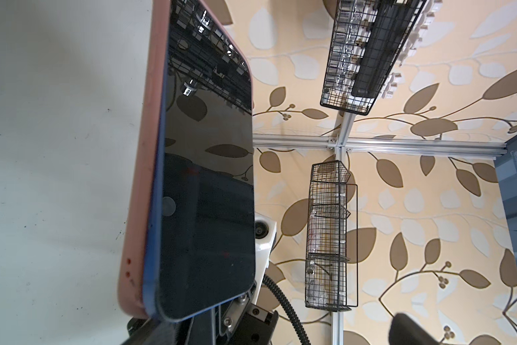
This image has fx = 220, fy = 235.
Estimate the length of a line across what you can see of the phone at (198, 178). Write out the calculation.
Physical size ≈ 14.6 cm
Edge pixels: (181, 319), (218, 23)
Apparent size = √((218 − 181)² + (319 − 23)²) = 298 px
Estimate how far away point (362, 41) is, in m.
0.30
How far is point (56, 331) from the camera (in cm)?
26.9
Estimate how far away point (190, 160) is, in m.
0.10
